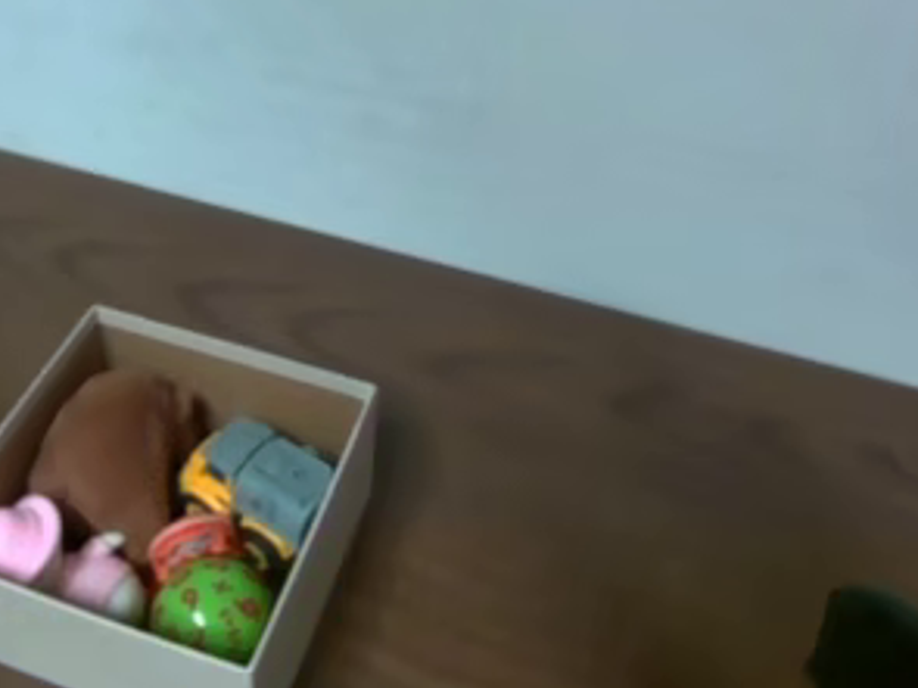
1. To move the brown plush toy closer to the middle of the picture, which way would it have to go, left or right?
Right
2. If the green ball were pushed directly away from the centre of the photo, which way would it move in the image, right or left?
Left
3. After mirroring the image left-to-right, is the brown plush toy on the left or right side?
Right
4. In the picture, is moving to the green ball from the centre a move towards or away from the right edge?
Away from
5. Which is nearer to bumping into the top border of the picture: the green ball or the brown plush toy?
The brown plush toy
